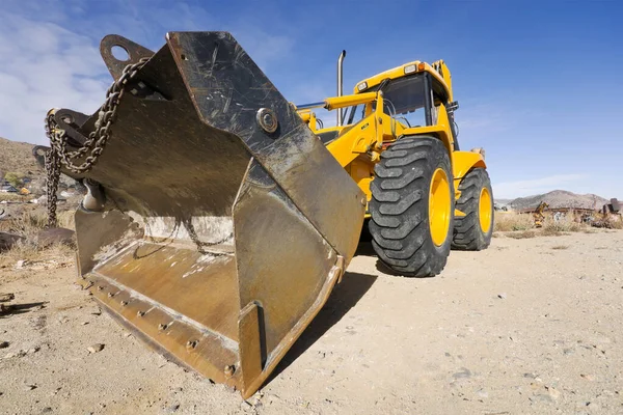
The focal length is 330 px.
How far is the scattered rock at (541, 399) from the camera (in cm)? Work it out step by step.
Edges: (529, 397), (553, 400)
Actual span ≈ 10.5 cm
Span in the image = √((553 - 529)² + (400 - 397)²) = 24 px
Depth = focal length × actual span / span in the image = 330 × 10.5 / 24 = 144.4 cm
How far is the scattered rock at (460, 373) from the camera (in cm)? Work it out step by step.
Edges: (452, 375), (471, 373)
Actual span ≈ 9.6 cm
Span in the image = √((471 - 452)² + (375 - 373)²) = 19 px
Depth = focal length × actual span / span in the image = 330 × 9.6 / 19 = 166.7 cm
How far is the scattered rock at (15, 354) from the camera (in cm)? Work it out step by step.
Edges: (3, 357), (26, 352)
Actual span ≈ 14.1 cm
Span in the image = √((26 - 3)² + (357 - 352)²) = 24 px
Depth = focal length × actual span / span in the image = 330 × 14.1 / 24 = 193.9 cm
